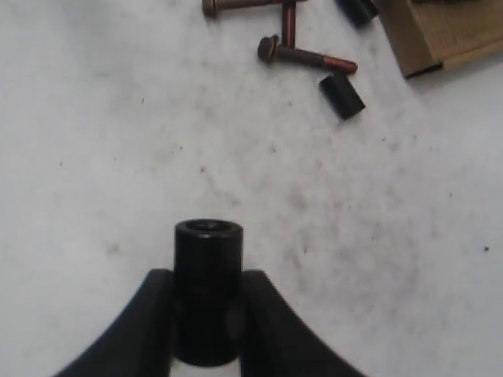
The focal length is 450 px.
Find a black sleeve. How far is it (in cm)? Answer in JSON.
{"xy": [207, 244], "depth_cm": 10.6}
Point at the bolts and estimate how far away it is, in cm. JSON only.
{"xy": [305, 59], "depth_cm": 33.5}
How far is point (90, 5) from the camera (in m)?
0.320
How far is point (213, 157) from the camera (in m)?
0.329
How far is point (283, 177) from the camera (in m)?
0.337
